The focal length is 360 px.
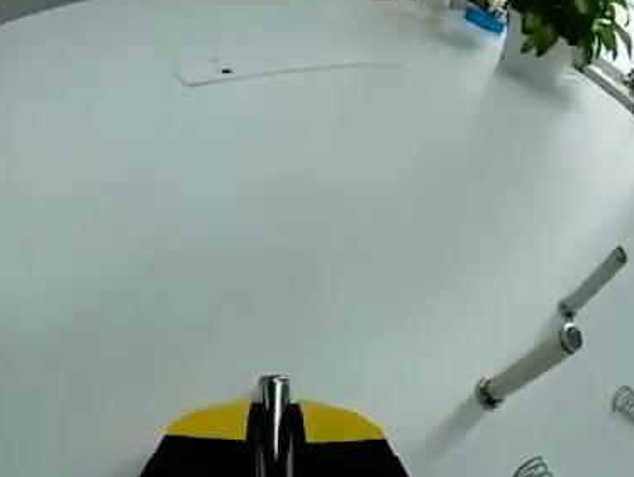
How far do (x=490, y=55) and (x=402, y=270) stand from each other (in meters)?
0.759

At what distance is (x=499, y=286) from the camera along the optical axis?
200mm

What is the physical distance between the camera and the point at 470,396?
0.149 meters

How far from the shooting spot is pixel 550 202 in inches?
11.21

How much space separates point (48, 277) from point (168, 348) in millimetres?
77

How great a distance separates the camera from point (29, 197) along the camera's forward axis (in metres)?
0.172

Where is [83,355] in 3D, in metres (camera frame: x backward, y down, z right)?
(-0.124, 0.051, -0.098)

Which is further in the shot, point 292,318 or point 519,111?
point 519,111

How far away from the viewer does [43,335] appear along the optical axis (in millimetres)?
123

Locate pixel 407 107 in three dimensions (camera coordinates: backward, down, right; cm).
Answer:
(-34.1, -13.2, 9.4)

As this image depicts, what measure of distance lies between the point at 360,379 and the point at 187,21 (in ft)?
1.772

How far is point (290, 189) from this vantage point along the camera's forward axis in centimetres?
21.9

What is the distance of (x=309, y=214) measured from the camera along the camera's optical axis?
8.17 inches

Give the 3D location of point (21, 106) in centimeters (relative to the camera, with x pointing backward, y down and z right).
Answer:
(-24.0, -13.0, -28.0)

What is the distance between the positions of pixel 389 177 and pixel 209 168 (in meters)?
0.124

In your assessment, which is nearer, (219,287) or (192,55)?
(219,287)

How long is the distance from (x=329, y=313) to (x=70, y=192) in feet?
0.558

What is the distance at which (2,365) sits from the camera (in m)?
0.106

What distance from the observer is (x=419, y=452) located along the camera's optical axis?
0.418 ft

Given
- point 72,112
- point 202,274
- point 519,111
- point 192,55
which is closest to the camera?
point 202,274

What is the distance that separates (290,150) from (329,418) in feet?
0.628

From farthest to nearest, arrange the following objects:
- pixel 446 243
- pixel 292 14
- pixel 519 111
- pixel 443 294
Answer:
pixel 292 14
pixel 519 111
pixel 446 243
pixel 443 294

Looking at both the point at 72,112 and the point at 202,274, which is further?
the point at 72,112
